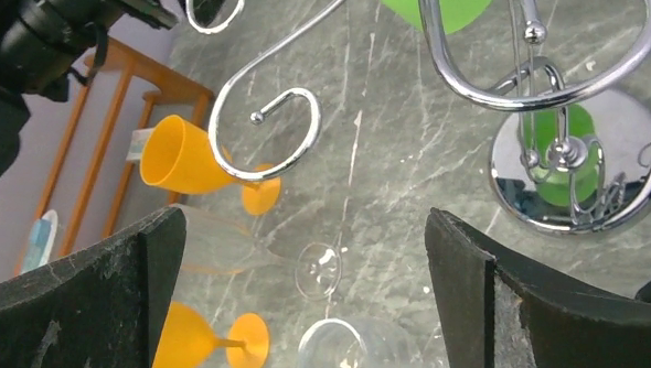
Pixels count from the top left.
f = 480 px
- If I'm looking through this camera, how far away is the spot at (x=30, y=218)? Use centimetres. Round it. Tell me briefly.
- Relative to the camera, the spot at (x=30, y=218) sits at a depth of 77 centimetres.
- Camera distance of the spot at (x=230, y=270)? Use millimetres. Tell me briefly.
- The distance between the lens and the spot at (x=230, y=270) is 635 millimetres.
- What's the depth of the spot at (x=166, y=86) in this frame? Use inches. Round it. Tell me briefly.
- The spot at (x=166, y=86) has a depth from the camera of 31 inches.
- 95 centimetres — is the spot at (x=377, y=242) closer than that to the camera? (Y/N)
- Y
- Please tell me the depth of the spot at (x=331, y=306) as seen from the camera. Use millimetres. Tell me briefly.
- The estimated depth of the spot at (x=331, y=306) from the camera is 546 millimetres.
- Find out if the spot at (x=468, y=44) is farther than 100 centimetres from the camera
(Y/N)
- N
